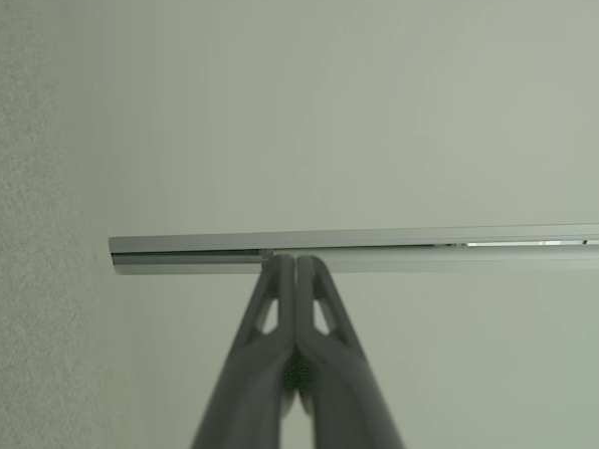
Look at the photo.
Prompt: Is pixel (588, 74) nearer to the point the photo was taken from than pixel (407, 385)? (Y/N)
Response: Y

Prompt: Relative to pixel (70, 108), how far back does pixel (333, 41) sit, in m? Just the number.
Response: 0.268

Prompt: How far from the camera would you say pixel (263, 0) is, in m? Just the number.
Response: 0.616

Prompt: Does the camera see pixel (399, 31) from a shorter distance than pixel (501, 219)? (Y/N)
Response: Y

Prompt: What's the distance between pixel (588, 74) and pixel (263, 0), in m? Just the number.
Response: 0.422

